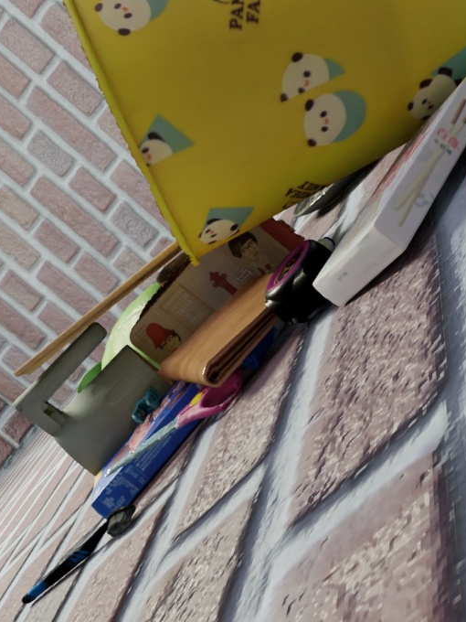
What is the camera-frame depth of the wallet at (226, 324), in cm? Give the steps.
Opposite edges: (165, 377), (271, 275)
True size parallel to the image plane: about 11.4 cm
Size in the image = sqrt((271 - 165)^2 + (377 - 275)^2) = 147 px
Focal length: about 840 px
Depth = focal length * true size / size in the image = 840 * 11.4 / 147 = 65.1 cm
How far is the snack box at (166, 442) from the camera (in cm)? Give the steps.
Opposite edges: (97, 511), (237, 370)
True size parallel to the image plane: about 16.4 cm
Size in the image = sqrt((237 - 97)^2 + (511 - 370)^2) = 199 px
Depth = focal length * true size / size in the image = 840 * 16.4 / 199 = 69.2 cm
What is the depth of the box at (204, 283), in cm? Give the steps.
Opposite edges: (132, 347), (282, 221)
True size parallel to the image plane: about 18.2 cm
Size in the image = sqrt((282 - 132)^2 + (347 - 221)^2) = 196 px
Depth = focal length * true size / size in the image = 840 * 18.2 / 196 = 78.0 cm
